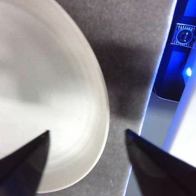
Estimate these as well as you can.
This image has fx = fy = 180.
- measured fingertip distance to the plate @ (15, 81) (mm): 82
